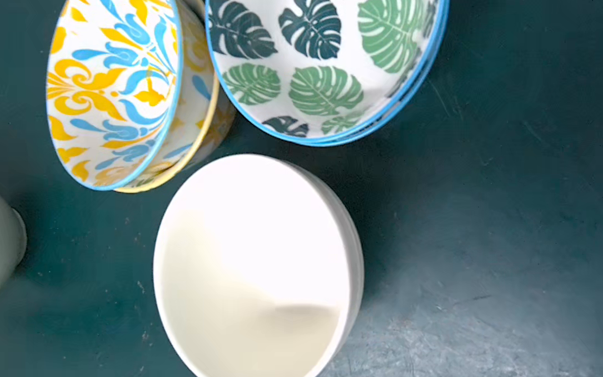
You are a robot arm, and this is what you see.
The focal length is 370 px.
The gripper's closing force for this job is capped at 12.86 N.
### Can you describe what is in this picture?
Patterned bowls, some stacked together, and a plain white bowl sit on a dark green surface, with part of a pale object at the left edge.

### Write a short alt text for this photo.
Plain and patterned bowls on a dark green surface.

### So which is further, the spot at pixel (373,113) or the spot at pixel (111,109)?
The spot at pixel (111,109).

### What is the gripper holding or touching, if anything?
Nothing that can be seen

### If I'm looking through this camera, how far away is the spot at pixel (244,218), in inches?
9.7 inches.

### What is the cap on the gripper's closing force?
12.86 N

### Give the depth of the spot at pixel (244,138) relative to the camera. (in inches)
11.1 inches.

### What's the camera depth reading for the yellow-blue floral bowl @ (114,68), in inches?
11.4 inches.

